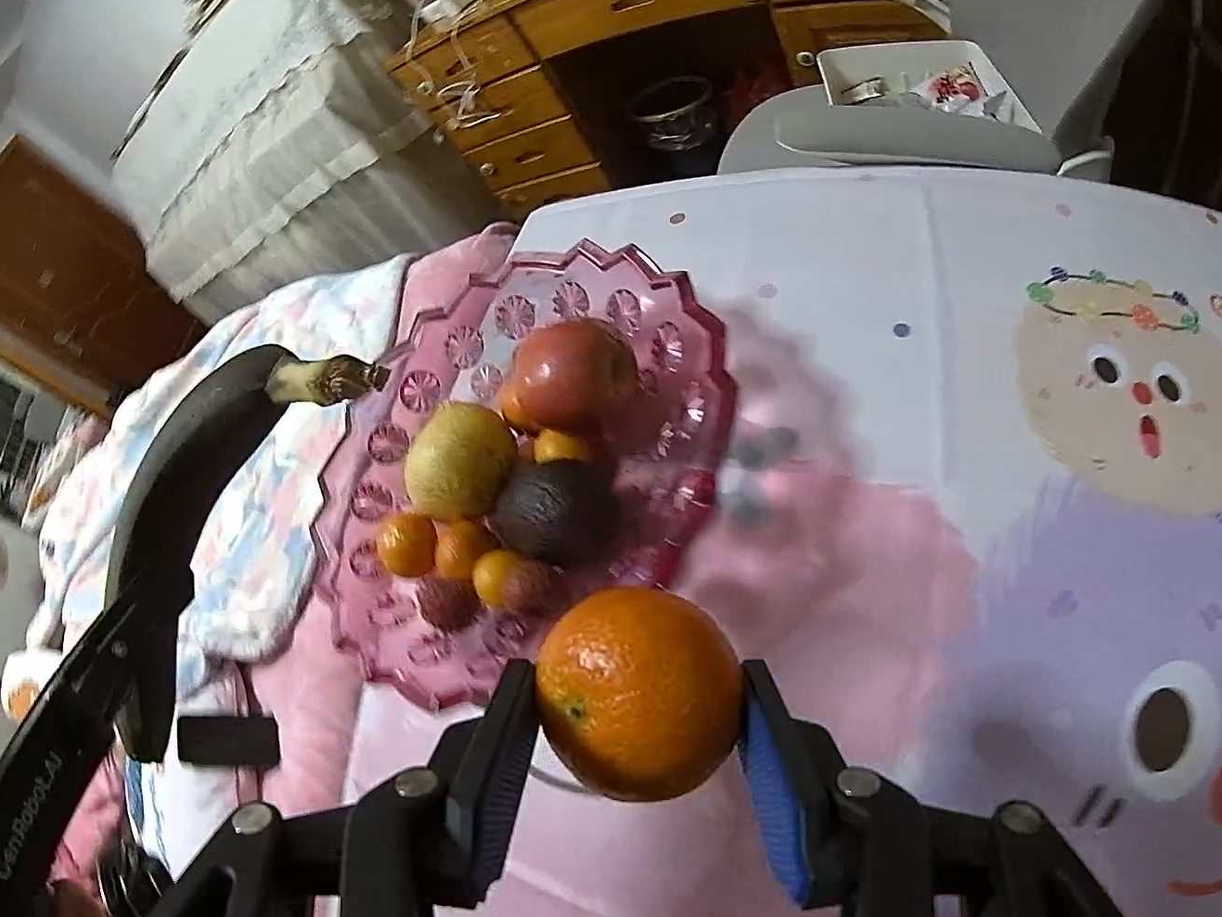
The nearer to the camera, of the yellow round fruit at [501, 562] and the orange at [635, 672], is the orange.
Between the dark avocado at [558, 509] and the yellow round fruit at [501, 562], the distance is 2 inches.
